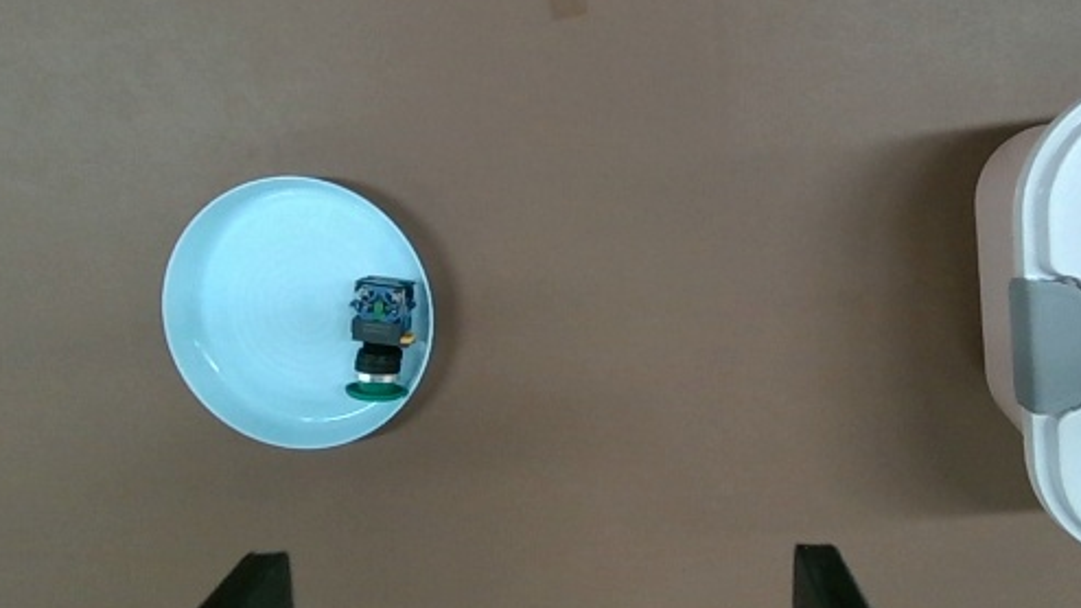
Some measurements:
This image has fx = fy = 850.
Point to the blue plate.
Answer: column 270, row 324
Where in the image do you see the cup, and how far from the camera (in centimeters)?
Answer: I can't find the cup in this picture.
